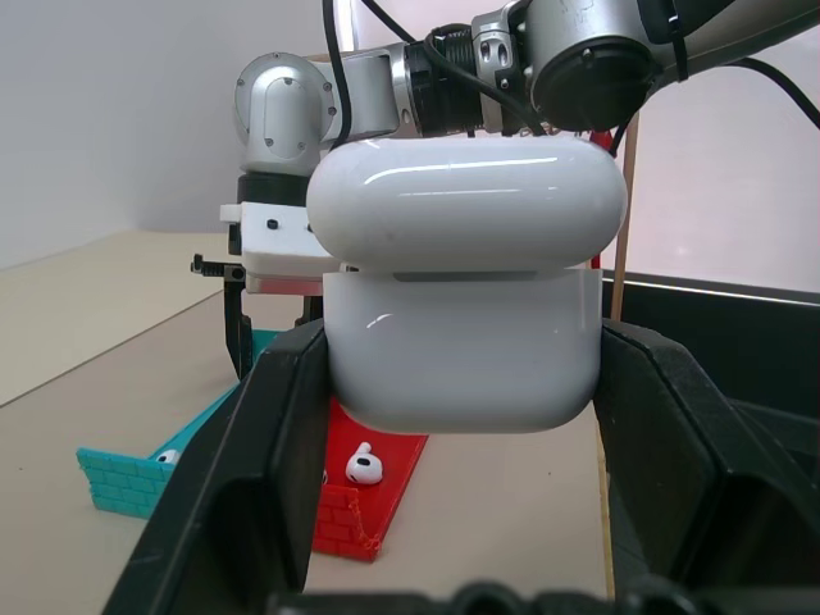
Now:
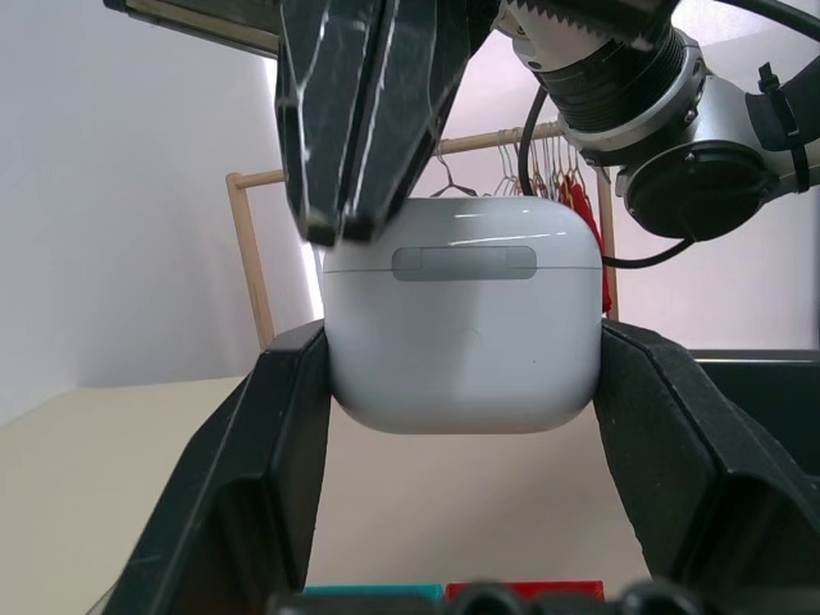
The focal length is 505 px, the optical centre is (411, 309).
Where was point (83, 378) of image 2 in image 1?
[148, 203]
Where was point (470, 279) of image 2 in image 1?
moved
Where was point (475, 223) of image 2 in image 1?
moved
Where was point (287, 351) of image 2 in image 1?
on the gripper
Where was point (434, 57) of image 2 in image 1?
moved
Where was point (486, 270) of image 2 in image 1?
moved
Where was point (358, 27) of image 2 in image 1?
out of view
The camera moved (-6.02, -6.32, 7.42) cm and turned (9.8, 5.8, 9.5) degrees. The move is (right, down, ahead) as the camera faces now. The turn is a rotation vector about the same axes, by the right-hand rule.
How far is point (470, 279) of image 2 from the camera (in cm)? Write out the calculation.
Same point in image 1: it moved, so can't triangulate
Depth by eye ≈ 8.6 cm
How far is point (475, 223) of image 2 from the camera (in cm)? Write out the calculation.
Same point in image 1: it moved, so can't triangulate
Depth by eye ≈ 8.6 cm
